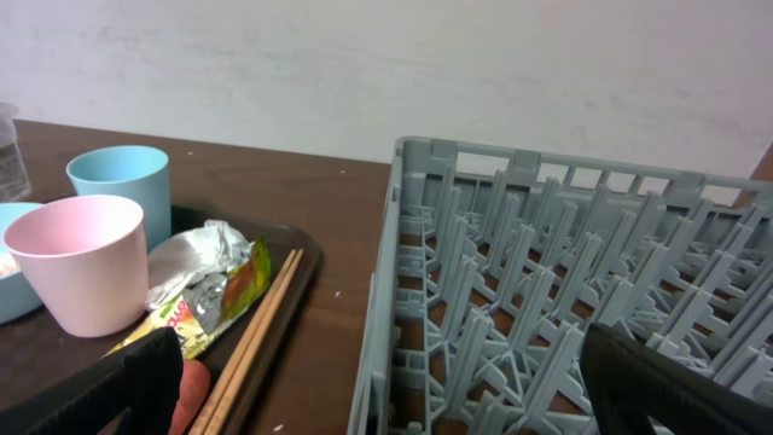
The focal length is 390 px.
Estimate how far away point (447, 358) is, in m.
0.28
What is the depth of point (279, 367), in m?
0.28
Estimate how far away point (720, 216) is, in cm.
41.6
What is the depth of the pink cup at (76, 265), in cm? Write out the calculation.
Physical size ≈ 10.0 cm
Endpoints: (71, 198), (83, 336)
Size in pixels = √((83 − 71)² + (336 − 198)²) = 139 px
Depth = focal length × physical size / size in pixels = 390 × 10.0 / 139 = 28.1 cm
